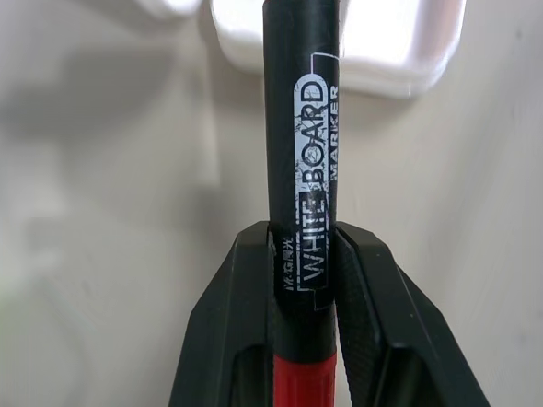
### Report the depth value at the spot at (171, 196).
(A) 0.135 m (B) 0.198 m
A

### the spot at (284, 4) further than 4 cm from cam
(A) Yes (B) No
A

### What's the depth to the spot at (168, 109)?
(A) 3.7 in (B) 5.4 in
B

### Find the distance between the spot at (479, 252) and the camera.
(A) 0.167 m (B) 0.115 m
B

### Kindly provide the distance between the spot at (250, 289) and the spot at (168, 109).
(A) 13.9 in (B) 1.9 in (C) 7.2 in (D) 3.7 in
D

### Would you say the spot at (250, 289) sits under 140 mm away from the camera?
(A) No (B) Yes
B

